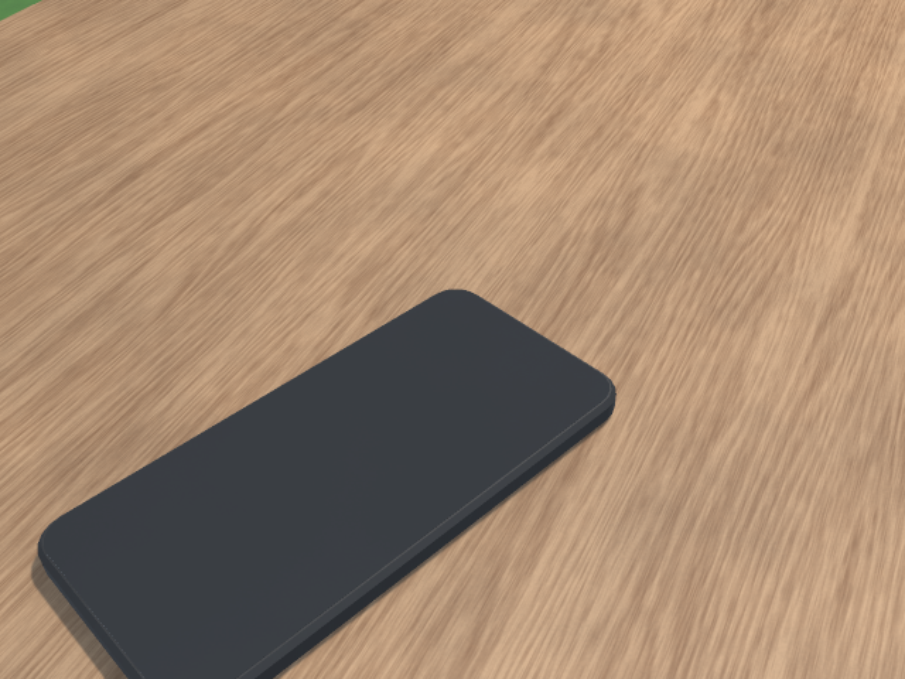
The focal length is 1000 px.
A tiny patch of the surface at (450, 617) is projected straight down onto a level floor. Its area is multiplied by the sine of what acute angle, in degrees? 90 deg
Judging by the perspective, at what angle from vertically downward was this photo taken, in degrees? 49 deg
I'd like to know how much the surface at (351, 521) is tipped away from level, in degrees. 0 deg
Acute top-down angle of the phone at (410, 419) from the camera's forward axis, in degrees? 47 deg
